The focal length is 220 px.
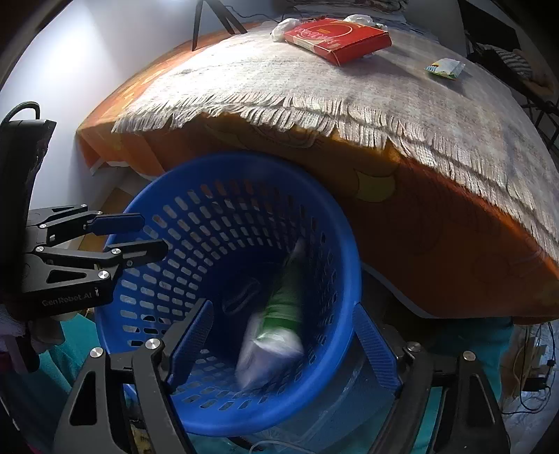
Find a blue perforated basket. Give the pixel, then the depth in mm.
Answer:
(335, 244), 146 mm

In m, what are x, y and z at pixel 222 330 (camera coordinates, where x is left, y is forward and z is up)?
(0.098, 0.327, -0.145)

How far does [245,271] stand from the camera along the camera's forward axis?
0.364 meters

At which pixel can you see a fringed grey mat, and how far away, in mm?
(314, 87), 138 mm

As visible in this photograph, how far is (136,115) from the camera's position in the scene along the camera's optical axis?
0.192 metres

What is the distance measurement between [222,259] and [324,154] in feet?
0.861

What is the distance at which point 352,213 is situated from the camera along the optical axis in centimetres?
16.9

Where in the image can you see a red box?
[336, 38]

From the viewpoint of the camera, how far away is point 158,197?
0.674 feet

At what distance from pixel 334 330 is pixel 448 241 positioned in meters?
0.107

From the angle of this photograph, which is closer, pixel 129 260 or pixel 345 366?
pixel 129 260

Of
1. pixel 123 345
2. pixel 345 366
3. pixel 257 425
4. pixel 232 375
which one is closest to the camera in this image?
pixel 257 425

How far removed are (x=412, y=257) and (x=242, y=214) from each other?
0.204m

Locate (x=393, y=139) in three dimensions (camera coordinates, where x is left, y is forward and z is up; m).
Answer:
(-0.069, 0.108, 0.064)

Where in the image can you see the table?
(437, 244)

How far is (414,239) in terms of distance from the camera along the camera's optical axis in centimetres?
14.7

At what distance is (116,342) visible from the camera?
5.64 inches

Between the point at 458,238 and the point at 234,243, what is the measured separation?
296 mm

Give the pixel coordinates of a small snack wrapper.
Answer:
[445, 68]

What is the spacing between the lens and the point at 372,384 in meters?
0.277

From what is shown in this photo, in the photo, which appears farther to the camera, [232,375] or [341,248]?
[232,375]

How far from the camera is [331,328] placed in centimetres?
13.1
